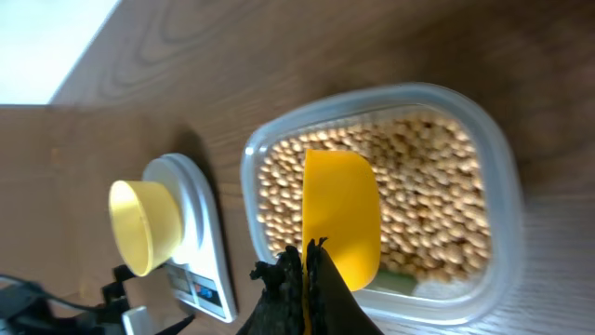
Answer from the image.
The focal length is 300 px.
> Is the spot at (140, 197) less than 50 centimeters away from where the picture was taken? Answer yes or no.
yes
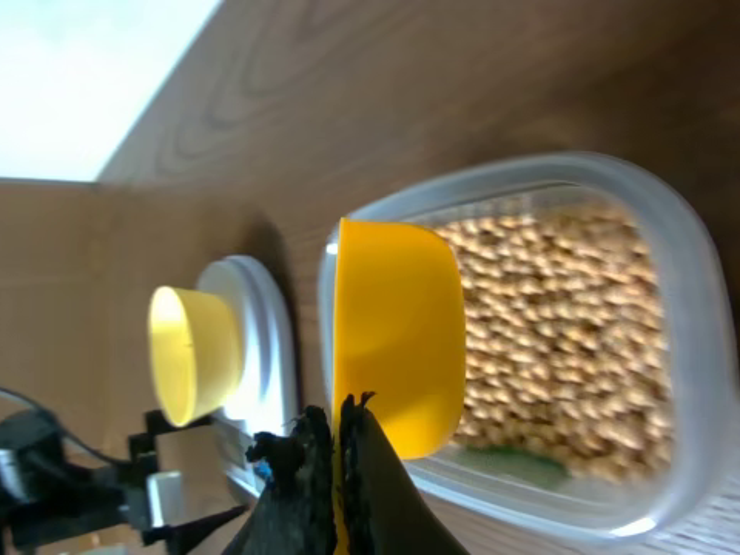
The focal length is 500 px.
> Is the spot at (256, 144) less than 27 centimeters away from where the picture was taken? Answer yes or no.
no
